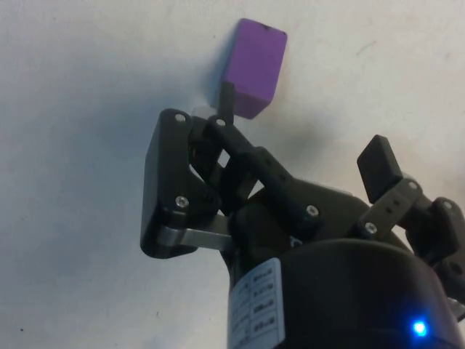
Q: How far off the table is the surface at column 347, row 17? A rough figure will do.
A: 0cm
